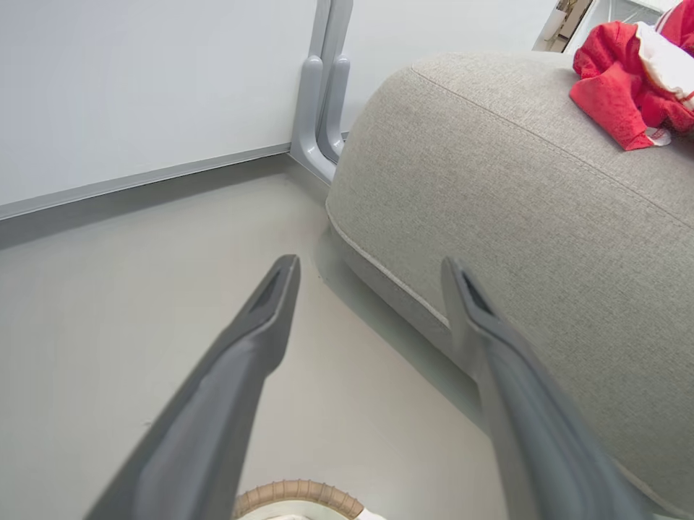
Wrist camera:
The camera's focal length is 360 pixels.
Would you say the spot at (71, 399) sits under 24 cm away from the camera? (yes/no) no
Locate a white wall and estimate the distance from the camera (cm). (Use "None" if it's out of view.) (77, 94), 38.4 cm
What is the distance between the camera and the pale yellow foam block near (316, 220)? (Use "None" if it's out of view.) None
